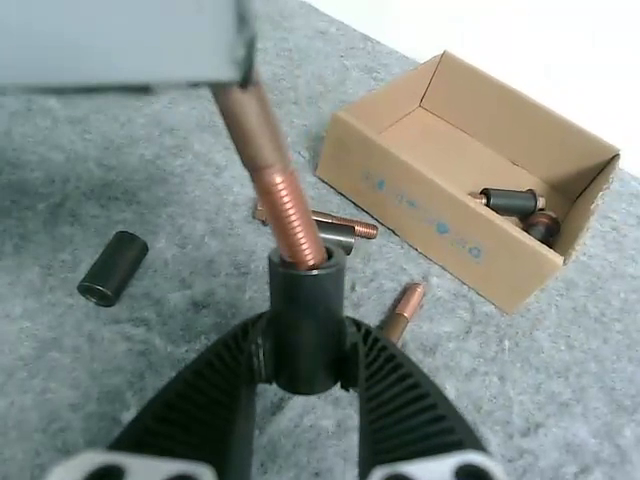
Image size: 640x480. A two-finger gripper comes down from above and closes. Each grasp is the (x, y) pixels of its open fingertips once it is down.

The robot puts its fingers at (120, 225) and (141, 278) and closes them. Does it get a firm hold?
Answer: No

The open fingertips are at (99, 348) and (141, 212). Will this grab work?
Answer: Yes

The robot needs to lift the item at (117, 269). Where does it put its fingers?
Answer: [[76, 258], [157, 283]]

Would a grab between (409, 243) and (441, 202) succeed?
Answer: Yes

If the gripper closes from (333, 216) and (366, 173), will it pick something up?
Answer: No

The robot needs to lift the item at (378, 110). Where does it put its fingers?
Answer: [[485, 171], [598, 241]]

